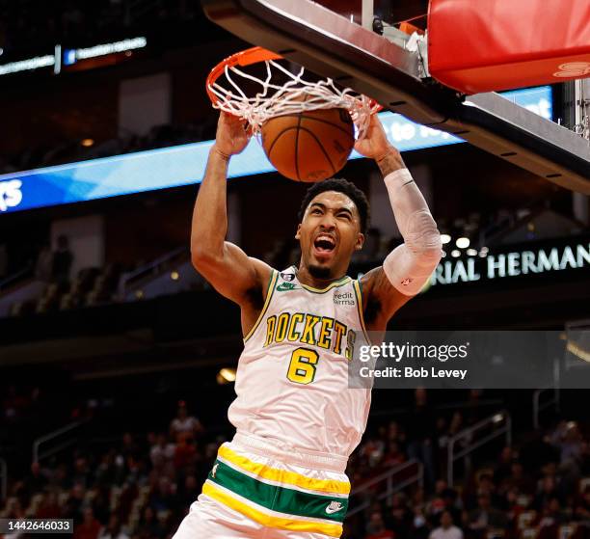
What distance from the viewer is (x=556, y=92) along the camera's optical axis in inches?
220

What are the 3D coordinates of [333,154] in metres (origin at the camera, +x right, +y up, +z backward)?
(0.16, 0.48, -4.72)

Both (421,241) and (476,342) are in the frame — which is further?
(476,342)

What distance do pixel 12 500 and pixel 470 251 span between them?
7728 mm

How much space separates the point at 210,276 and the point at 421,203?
0.93m

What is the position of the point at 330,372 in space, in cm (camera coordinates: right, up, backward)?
(14, -42, -456)

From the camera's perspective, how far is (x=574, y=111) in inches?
208

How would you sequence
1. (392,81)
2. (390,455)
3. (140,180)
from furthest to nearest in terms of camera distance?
(140,180), (390,455), (392,81)

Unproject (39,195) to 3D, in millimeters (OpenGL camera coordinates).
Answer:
(-4731, 1372, -20812)

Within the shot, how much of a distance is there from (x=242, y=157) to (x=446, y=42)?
47.5ft

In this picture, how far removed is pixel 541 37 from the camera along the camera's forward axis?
4301mm

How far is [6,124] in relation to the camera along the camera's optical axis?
86.5 feet

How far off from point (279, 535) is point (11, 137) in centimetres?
2337

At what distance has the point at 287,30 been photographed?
12.5 ft

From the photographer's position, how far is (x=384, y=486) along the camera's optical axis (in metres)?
14.1

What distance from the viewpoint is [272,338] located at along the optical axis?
4.62 meters

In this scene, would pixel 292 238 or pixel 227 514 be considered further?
pixel 292 238

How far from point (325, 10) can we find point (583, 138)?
1605mm

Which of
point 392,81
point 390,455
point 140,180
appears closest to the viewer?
point 392,81

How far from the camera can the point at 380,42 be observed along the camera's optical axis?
4242 mm

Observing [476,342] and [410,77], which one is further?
[476,342]

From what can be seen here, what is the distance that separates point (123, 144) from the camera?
21.0 metres

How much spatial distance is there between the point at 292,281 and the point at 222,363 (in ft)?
59.8
